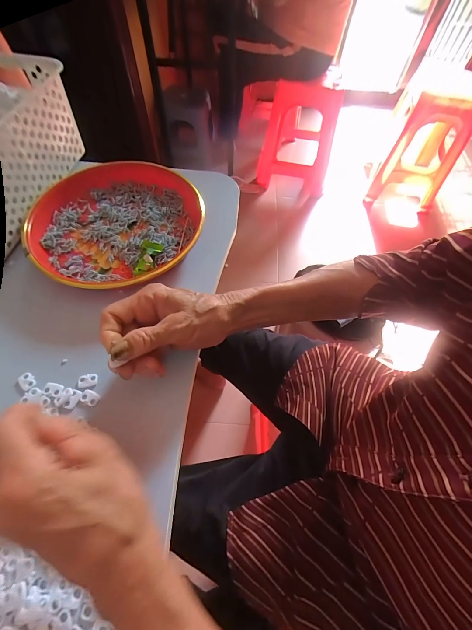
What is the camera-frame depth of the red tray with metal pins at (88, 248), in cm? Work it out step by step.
Edges: (23, 225), (203, 225)
Physical span across the line of sight: about 23.6 cm
Span in pixels = 203 - 23 = 180 px
Focal length: about 270 px
Distance = focal length * physical span / span in pixels = 270 * 23.6 / 180 = 35.4 cm
